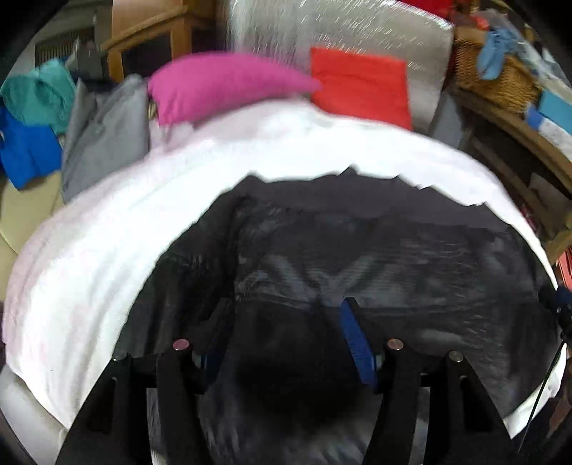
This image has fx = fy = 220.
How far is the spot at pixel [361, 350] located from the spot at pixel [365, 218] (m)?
Around 0.152 metres.
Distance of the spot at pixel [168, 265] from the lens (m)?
The spot at pixel [168, 265] sits about 0.146 metres away.
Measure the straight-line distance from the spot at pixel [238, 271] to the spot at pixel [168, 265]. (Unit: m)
Just about 0.054 metres.
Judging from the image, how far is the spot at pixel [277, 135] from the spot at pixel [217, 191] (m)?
About 0.236 metres.
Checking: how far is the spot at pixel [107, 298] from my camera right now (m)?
Close to 0.166 metres.
